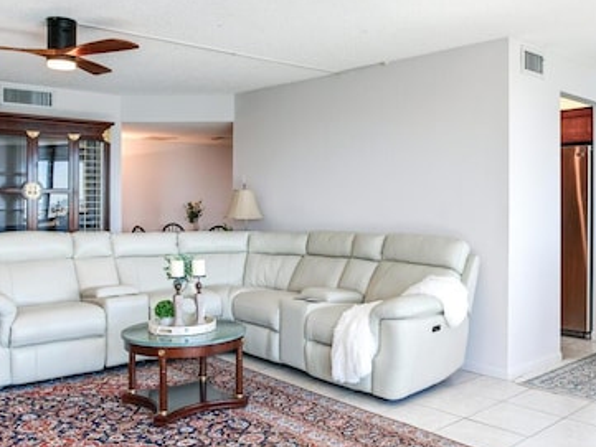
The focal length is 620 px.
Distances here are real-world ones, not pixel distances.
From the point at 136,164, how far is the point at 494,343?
791cm

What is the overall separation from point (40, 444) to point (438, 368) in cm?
235

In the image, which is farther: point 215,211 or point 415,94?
point 215,211

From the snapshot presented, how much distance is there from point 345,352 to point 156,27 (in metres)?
2.53

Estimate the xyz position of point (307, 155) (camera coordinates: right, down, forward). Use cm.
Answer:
(10, -67, 611)

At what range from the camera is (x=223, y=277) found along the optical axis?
5.98 meters

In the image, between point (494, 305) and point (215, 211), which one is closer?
point (494, 305)

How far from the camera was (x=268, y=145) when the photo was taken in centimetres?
662

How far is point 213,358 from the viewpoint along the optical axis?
5161 mm

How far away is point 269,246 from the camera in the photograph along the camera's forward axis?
6.02 metres

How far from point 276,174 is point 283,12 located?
2.76m

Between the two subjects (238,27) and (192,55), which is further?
(192,55)

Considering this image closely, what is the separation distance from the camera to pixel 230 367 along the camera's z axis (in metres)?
4.94

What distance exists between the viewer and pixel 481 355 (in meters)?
4.54

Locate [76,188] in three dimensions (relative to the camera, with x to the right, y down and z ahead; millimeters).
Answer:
(-2246, -362, 6558)

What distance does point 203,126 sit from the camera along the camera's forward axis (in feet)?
24.8

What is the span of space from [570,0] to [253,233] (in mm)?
3684

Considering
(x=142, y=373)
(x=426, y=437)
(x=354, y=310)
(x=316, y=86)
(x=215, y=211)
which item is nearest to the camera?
(x=426, y=437)

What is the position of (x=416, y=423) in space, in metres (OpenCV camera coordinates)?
(0.68, 1.13, 3.55)

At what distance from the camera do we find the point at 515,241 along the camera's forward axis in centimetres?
440

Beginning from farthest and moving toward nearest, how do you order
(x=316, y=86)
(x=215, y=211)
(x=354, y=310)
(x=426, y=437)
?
1. (x=215, y=211)
2. (x=316, y=86)
3. (x=354, y=310)
4. (x=426, y=437)

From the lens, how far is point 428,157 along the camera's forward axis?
4.89 m

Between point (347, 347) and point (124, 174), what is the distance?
803 cm
